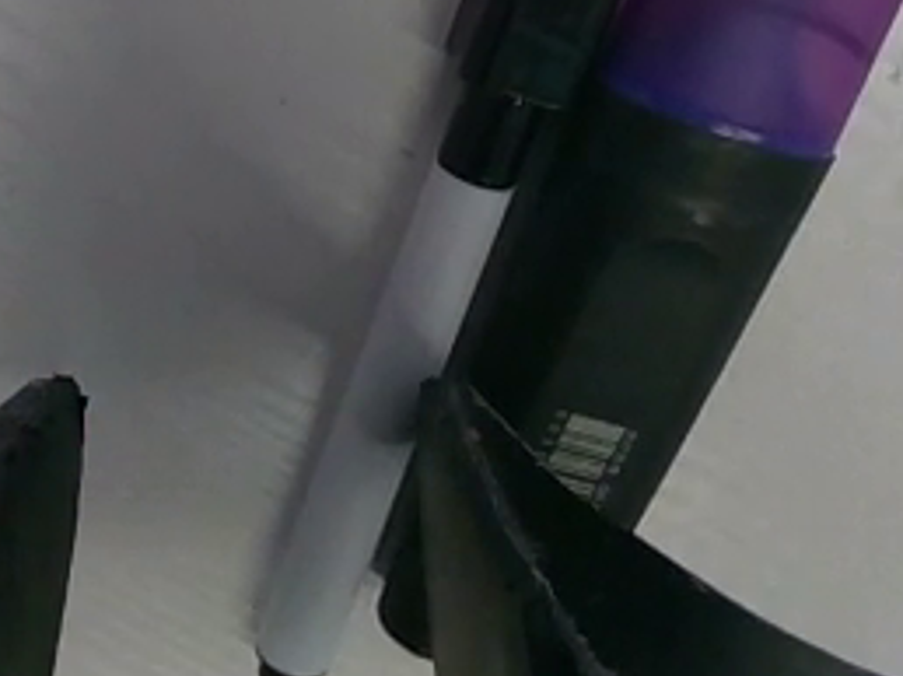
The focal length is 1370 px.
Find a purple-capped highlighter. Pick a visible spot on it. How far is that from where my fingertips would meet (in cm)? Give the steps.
Where the fingertips would meet: pixel (254, 398), depth ≈ 14.8 cm
Purple-capped highlighter: pixel (638, 250), depth ≈ 13.7 cm
Forward = object depth - fingertip depth = 13.7 - 14.8 = -1.1 cm
Right of the fingertips ≈ 3.9 cm
Down from the fingertips ≈ -1.7 cm
Total distance = √(forward² + right² + down²) = √((-1.1)² + 3.9² + (-1.7)²) = 4.4 cm
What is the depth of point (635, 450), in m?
0.148
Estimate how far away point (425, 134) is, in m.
0.148
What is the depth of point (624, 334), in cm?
14.2
